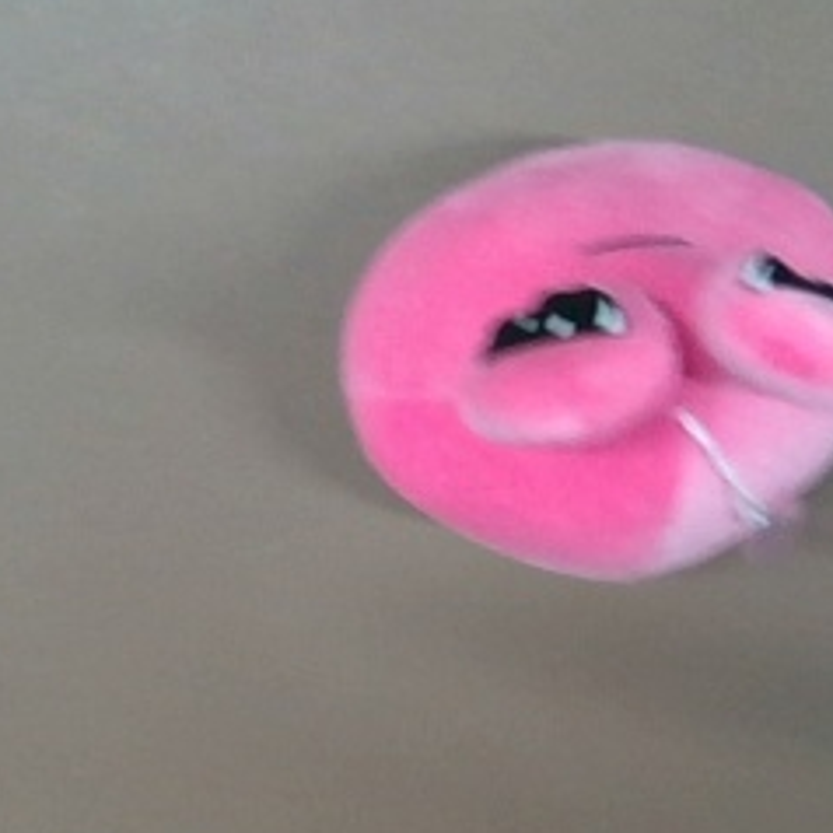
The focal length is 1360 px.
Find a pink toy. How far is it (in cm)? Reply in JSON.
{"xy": [621, 358], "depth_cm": 36.6}
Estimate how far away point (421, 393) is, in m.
0.446
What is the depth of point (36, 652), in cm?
59.0
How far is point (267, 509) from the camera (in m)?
0.566
